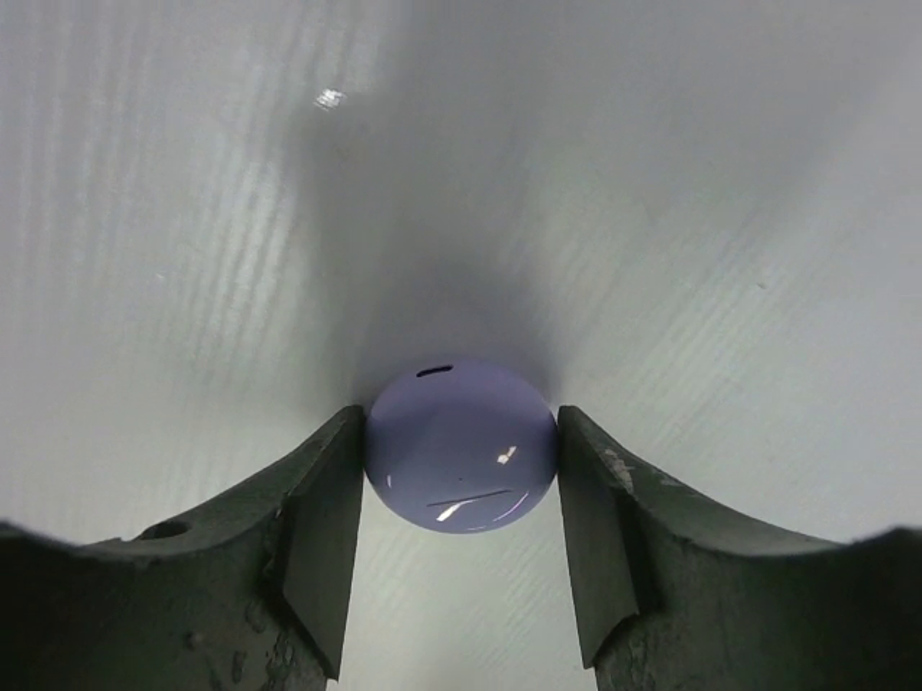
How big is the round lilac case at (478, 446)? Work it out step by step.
Physical size ≈ 4.6 cm
Endpoints: (368, 446), (556, 446)
Size in the image = 556 - 368 = 188 px
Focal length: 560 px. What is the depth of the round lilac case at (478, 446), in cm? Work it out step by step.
Distance from the camera = focal length · physical size / size in the image = 560 · 4.6 / 188 = 13.7 cm
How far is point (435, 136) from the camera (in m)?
0.12
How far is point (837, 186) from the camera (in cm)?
12.9
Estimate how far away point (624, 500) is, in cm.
8.6
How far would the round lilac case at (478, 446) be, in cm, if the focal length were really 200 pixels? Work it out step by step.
Distance from the camera = focal length · physical size / size in the image = 200 · 4.6 / 188 = 4.9 cm
